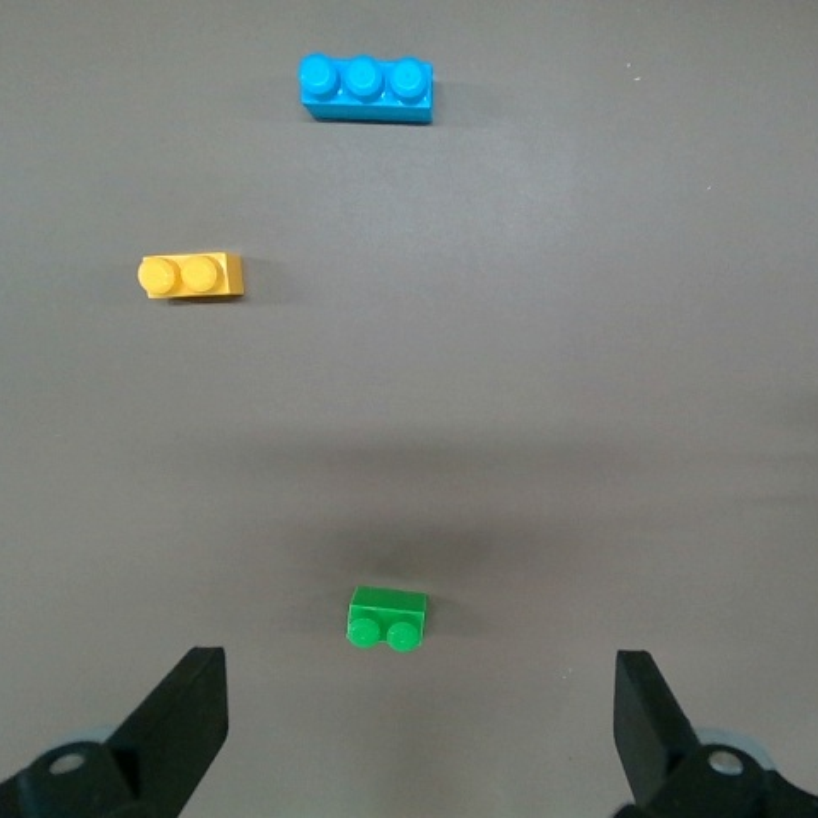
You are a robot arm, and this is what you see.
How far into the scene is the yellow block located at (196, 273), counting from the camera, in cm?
I'd say 48.4cm.
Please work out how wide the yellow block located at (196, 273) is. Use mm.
Approximately 30mm.
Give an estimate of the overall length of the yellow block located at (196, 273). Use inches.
Around 2.8in, longest side.
